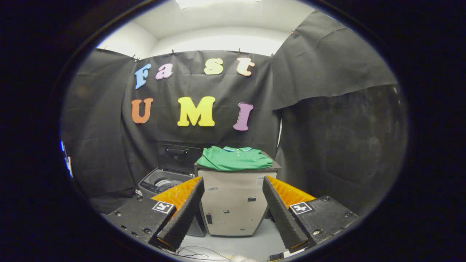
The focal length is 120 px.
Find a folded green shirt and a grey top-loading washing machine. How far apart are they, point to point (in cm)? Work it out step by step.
Folded green shirt: at (235, 159), depth ≈ 53.8 cm
Grey top-loading washing machine: at (160, 182), depth ≈ 62.4 cm
Offset across the image ≈ 59.1 cm
Depth offset = 62.4 - 53.8 = 8.6 cm
Distance = √(offset across the image² + depth offset²) = √(59.1² + 8.6²) = 59.7 cm
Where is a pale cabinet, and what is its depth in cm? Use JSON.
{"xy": [233, 203], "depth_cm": 48.8}
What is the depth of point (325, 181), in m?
0.452
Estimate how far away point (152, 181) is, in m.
0.588
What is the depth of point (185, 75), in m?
0.956
